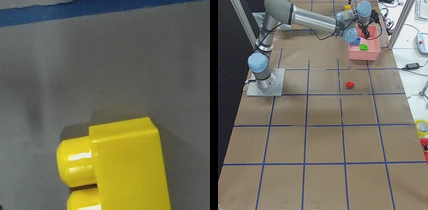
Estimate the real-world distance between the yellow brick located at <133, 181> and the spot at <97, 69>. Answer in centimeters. ~7 centimeters
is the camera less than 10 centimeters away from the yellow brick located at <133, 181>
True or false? False.
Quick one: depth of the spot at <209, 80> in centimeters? Maybe 22 centimeters.
